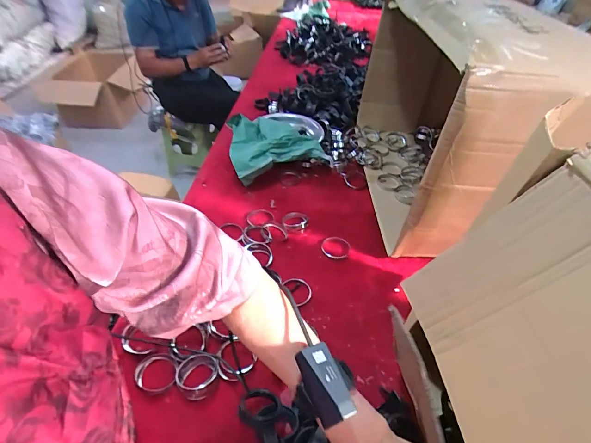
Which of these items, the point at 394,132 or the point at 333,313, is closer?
the point at 333,313

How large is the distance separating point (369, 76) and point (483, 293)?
0.987 metres

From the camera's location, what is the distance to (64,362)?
21.5 cm

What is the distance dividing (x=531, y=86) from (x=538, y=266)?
1.200 ft

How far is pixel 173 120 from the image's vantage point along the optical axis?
191.4 centimetres

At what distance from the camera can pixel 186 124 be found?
1.904 m

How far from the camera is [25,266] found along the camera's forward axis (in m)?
0.184

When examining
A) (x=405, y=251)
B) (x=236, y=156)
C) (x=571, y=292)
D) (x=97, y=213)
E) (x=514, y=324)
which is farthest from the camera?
(x=236, y=156)

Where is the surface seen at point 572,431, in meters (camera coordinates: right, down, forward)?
(0.222, 0.168, 0.269)

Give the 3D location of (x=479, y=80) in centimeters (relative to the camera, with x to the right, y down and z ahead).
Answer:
(29.3, -22.4, 53.4)

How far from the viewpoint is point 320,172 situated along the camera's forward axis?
1.092m

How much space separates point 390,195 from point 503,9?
50.7 cm

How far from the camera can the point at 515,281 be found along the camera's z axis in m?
0.336

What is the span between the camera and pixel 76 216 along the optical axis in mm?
219

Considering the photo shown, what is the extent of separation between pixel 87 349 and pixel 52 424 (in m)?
0.048

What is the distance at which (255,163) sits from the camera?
0.980m

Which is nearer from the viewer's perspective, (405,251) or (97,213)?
(97,213)

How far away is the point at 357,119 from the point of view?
123.4 cm

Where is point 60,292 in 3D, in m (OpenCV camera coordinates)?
(-0.143, 0.043, 0.204)

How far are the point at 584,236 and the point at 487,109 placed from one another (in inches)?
13.47

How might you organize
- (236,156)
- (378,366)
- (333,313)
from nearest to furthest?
(378,366) → (333,313) → (236,156)

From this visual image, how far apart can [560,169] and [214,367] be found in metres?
0.591

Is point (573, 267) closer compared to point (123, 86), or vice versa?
point (573, 267)
